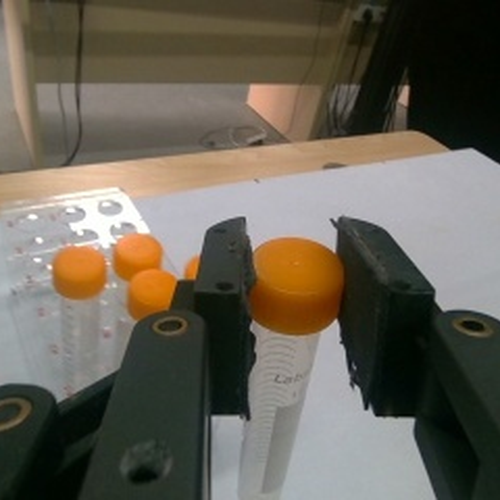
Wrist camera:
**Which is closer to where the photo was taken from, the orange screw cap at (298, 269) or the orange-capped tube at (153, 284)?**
The orange screw cap is nearer.

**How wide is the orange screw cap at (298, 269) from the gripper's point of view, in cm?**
Around 1.8 cm across.

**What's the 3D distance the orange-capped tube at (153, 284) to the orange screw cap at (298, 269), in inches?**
Estimated: 3.5 in.

